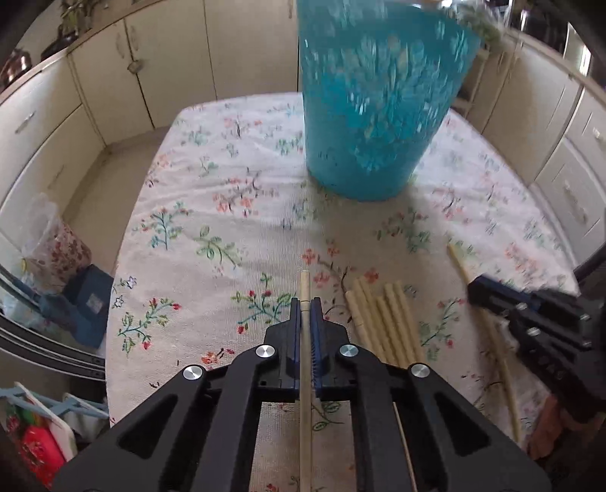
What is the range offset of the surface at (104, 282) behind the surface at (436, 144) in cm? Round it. ~31 centimetres
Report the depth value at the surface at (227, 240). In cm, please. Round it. ~17 centimetres
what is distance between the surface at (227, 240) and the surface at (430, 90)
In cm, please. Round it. ~17 centimetres
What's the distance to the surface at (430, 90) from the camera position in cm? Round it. ~10 centimetres
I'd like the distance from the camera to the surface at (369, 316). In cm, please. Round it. ~14 centimetres
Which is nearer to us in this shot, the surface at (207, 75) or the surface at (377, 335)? the surface at (377, 335)
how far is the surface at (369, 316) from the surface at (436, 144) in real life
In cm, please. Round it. ~26 centimetres
